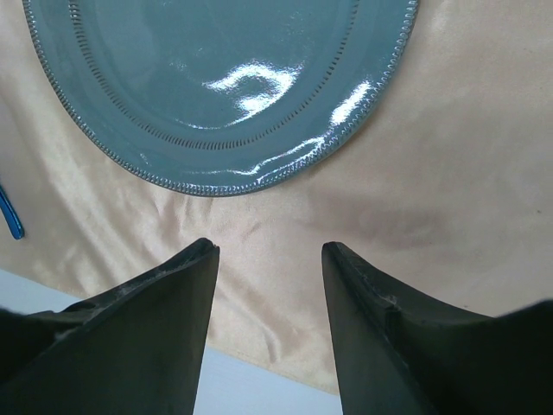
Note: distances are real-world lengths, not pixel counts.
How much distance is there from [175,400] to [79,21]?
8.55 inches

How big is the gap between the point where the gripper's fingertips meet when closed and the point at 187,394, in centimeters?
6.6

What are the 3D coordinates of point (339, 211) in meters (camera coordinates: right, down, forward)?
(0.039, 0.004, 0.203)

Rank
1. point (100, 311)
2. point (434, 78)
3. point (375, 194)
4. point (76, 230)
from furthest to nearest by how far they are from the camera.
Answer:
point (76, 230)
point (375, 194)
point (434, 78)
point (100, 311)

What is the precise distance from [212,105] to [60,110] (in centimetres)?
11.9

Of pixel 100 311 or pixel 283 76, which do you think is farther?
pixel 283 76

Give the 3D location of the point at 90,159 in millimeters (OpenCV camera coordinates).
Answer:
(-130, -32, 239)

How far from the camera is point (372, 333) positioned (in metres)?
0.077

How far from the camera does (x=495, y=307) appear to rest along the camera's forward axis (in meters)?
0.193

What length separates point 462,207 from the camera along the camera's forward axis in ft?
0.602

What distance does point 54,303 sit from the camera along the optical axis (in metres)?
0.289

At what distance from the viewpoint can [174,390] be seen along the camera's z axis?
8.8cm

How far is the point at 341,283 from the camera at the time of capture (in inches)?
4.30

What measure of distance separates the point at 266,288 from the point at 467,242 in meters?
0.125

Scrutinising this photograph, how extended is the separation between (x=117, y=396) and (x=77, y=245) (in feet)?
0.779

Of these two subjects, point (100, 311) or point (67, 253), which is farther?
point (67, 253)

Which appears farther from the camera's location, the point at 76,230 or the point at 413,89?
the point at 76,230

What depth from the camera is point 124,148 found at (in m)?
0.210

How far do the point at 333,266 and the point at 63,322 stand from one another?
92 millimetres

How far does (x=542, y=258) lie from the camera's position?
18.0cm

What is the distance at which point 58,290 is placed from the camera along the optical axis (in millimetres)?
283

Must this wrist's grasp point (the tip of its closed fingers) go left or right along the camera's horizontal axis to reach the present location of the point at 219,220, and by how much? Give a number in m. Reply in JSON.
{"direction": "left", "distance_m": 0.033}

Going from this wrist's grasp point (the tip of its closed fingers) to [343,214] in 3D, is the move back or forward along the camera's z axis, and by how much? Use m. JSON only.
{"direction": "forward", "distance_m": 0.053}

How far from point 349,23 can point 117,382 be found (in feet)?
0.569

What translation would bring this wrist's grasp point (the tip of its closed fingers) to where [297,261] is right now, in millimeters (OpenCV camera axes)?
(18, 18, 69)

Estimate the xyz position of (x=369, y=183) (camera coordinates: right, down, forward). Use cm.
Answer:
(5.4, -1.2, 19.4)

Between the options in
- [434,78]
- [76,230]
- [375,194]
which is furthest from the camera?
[76,230]
